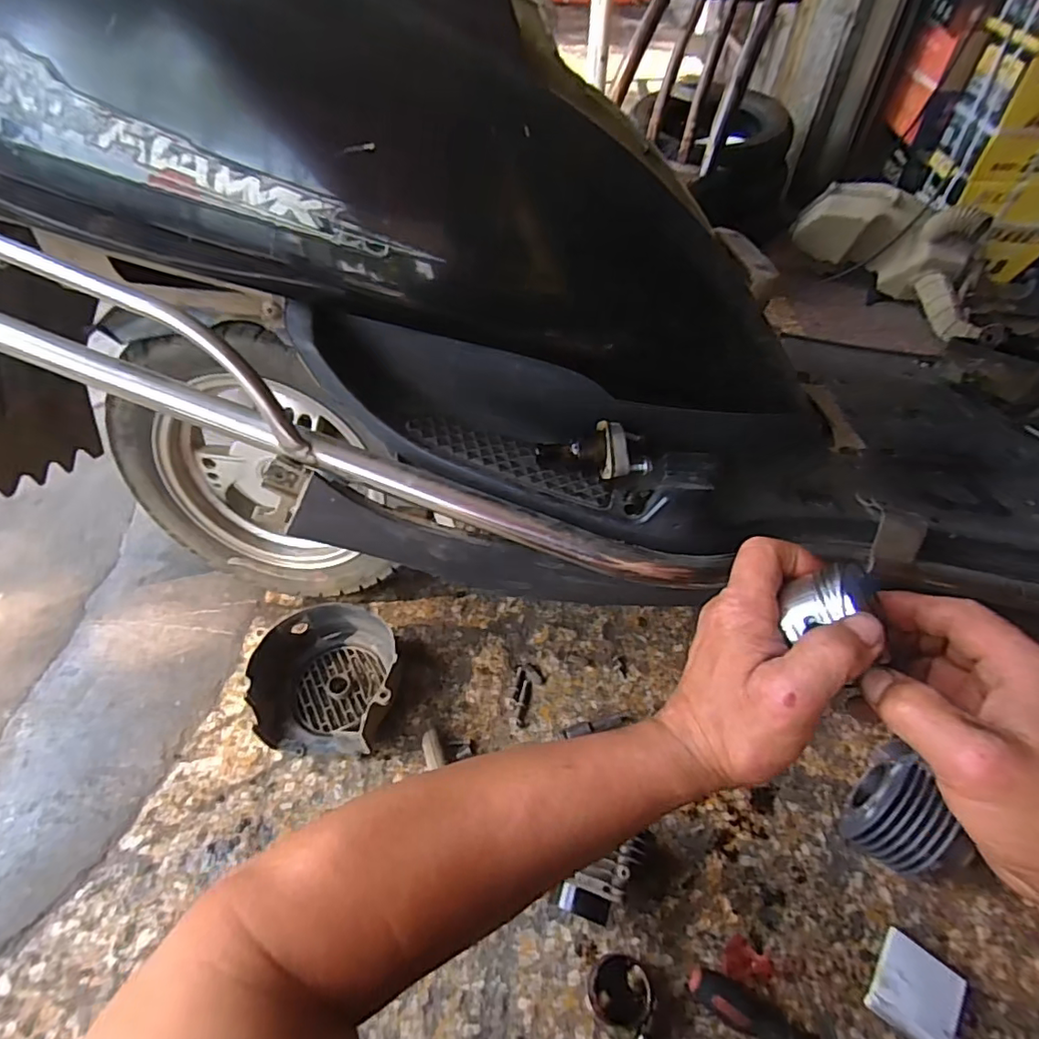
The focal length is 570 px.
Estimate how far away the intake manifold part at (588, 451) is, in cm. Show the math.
Edge pixels: (536, 462), (640, 441)
Actual size ≈ 7.0 cm
Apparent size = √((640 − 536)² + (462 − 441)²) = 106 px
Depth = focal length × actual size / apparent size = 570 × 7.0 / 106 = 37.6 cm
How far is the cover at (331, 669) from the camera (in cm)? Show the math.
Edge pixels: (245, 676), (395, 676)
Actual size ≈ 18.3 cm
Apparent size = 395 − 245 = 150 px
Depth = focal length × actual size / apparent size = 570 × 18.3 / 150 = 69.5 cm
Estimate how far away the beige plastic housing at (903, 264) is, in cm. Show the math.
Edge pixels: (797, 217), (982, 335)
Actual size ≈ 45.8 cm
Apparent size = √((982 − 797)² + (335 − 217)²) = 219 px
Depth = focal length × actual size / apparent size = 570 × 45.8 / 219 = 119.2 cm
